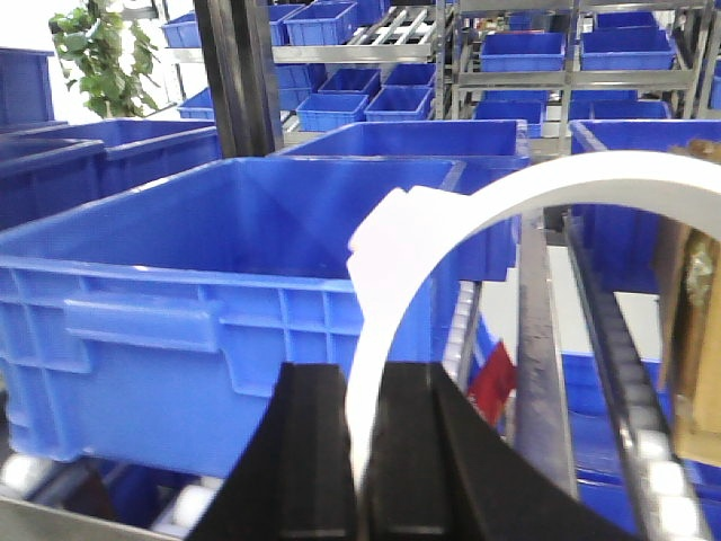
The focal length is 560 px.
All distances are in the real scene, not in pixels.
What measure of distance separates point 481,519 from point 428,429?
0.088 feet

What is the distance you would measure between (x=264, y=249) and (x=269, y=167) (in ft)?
0.38

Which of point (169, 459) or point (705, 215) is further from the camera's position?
point (169, 459)

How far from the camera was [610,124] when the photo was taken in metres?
1.01

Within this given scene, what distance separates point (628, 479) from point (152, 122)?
45.79 inches

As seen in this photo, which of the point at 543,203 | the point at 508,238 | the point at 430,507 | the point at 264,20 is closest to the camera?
the point at 430,507

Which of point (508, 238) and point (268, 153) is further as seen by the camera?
point (268, 153)

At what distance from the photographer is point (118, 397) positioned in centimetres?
39.1

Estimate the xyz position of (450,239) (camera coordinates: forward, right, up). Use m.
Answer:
(0.112, 0.018, 0.003)

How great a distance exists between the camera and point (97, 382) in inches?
15.36

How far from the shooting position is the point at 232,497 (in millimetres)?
76

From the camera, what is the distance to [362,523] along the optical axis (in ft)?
0.26

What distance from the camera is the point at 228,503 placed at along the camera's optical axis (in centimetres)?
7.5

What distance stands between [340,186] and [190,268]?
21.5 centimetres

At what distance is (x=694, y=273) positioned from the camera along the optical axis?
14.91 inches

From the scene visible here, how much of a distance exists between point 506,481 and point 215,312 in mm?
277

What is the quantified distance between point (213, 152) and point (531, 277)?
0.67m

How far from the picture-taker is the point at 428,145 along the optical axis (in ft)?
3.79

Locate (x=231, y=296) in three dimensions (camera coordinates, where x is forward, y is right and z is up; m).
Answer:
(0.332, -0.076, -0.027)

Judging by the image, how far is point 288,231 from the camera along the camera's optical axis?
77.1cm

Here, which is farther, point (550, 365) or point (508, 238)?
point (508, 238)

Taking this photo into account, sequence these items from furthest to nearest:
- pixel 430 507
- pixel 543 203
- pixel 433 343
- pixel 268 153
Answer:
pixel 268 153 → pixel 433 343 → pixel 543 203 → pixel 430 507

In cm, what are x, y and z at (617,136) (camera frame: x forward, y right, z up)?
(100.7, 46.5, 20.7)
